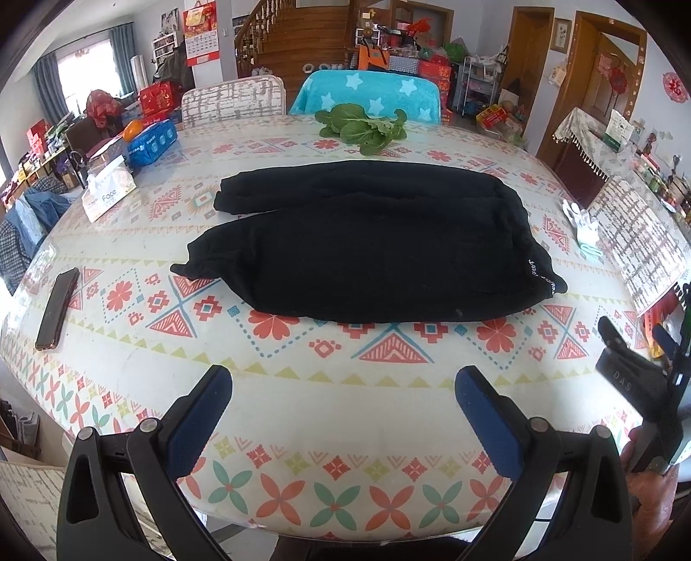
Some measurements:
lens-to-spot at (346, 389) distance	23.4 centimetres
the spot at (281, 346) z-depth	25.7 centimetres
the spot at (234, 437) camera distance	20.1 centimetres
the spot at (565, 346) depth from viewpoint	25.5 centimetres
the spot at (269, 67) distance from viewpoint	242.2 centimetres
